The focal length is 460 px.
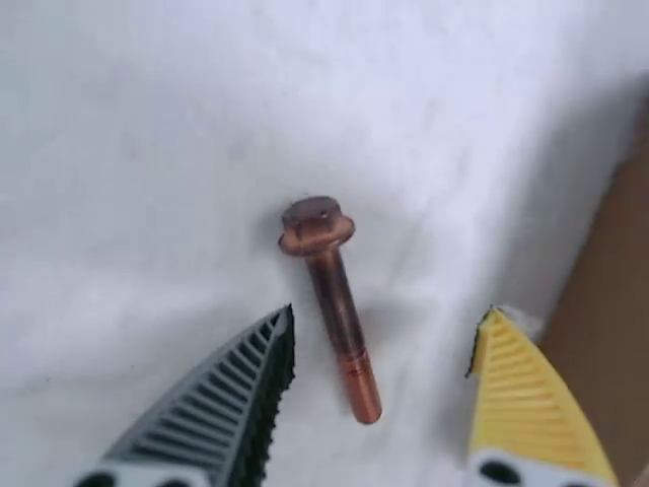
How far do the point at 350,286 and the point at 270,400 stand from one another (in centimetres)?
5.1

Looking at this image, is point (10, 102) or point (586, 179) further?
point (586, 179)

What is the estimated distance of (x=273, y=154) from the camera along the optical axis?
0.129m

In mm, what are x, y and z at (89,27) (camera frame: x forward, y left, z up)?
(116, 60, 55)

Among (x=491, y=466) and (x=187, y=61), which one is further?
(x=187, y=61)

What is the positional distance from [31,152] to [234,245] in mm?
58

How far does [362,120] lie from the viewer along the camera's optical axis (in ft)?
0.428

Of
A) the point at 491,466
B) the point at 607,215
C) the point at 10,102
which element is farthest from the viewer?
the point at 607,215

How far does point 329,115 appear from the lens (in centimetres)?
12.9

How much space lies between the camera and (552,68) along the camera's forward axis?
13.4 cm

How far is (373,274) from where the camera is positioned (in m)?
0.143

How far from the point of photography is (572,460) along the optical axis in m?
0.078

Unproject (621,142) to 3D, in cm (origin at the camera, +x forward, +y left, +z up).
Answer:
(13.9, -8.9, 3.1)

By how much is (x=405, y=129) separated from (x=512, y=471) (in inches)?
3.60

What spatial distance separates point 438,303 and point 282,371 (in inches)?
2.39

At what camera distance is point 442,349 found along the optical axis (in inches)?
6.04

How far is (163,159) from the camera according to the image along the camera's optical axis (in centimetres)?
12.6
